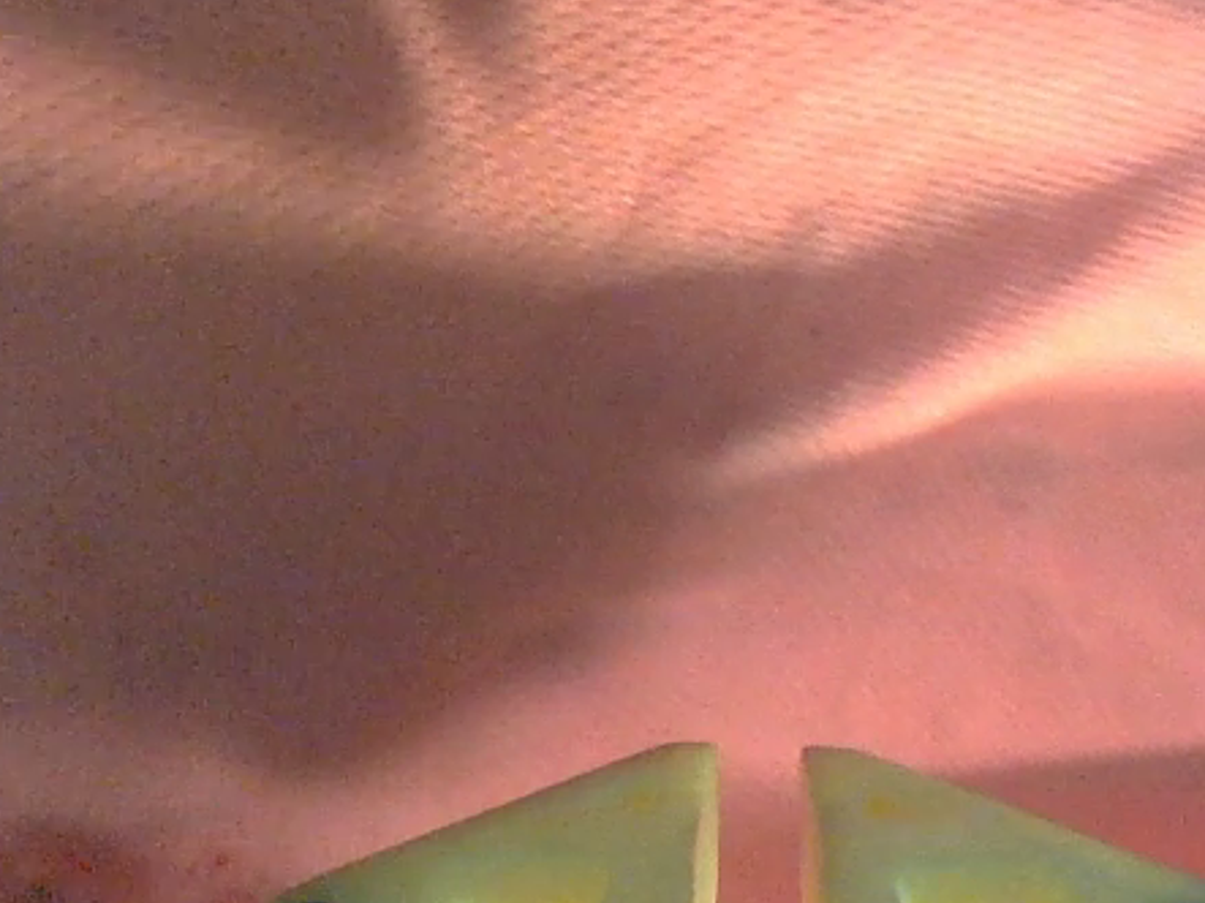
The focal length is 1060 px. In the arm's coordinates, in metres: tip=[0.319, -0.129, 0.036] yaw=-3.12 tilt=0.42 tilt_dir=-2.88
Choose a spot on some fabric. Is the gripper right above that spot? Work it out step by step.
Fabric: at (553, 267)
Where the gripper would land: (673, 665)
Gap right in the image ≈ -0.010 m
Gap up in the image ≈ 0.044 m
Image right, in the arm's axes = (cos(yaw), sin(yaw)) = (cos(-3.12), sin(-3.12)) = (-1.000, -0.022)
Image up, in the arm's axes = (-sin(yaw), cos(yaw)) = (0.022, -1.000)
Move = gap right × image right + gap up × image up = -0.010 × (-1.000, -0.022) + 0.044 × (0.022, -1.000) = (0.011, -0.044) m
Goal = tip + move = (0.319, -0.129) + (0.011, -0.044) = (0.330, -0.173) m
Length of the move = √(0.011² + (-0.044)²) = 0.045 m
Lined up (within 0.02 m)? 0.045 ≥ 0.02, so no
